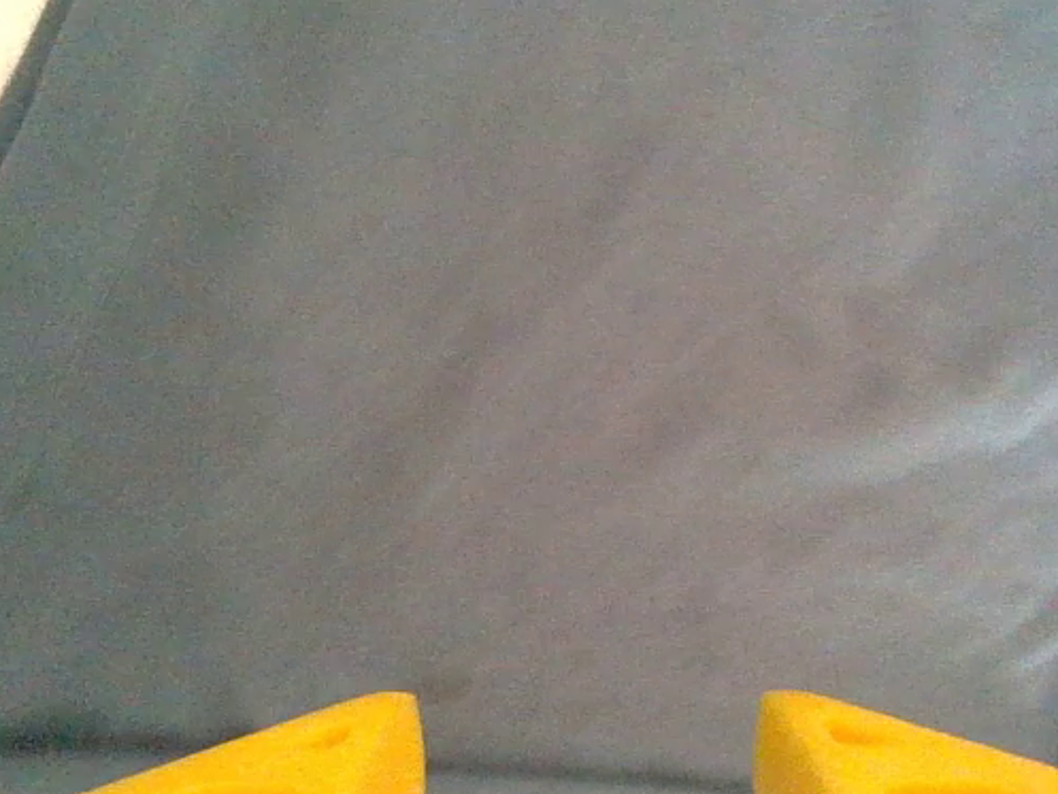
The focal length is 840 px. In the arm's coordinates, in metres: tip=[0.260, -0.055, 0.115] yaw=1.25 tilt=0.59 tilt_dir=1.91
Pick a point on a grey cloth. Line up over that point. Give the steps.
Grey cloth: at (582, 326)
Where the gripper would land: (370, 542)
Offset right in the picture ≈ 0.050 m
Offset up in the picture ≈ 0.045 m
Picture right, in the arm's axes = (cos(yaw), sin(yaw)) = (cos(1.25), sin(1.25)) = (0.315, 0.949)
Picture up, in the arm's axes = (-sin(yaw), cos(yaw)) = (-0.949, 0.315)
Move = offset right * picture right + offset up * picture up = 0.050 * (0.315, 0.949) + 0.045 * (-0.949, 0.315) = (-0.027, 0.062) m
New position = tip + move = (0.260, -0.055) + (-0.027, 0.062) = (0.233, 0.007) m
Length of the move = sqrt((-0.027)^2 + 0.062^2) = 0.068 m
Lined up before the move (within 0.02 m)? 0.068 >= 0.02, so no
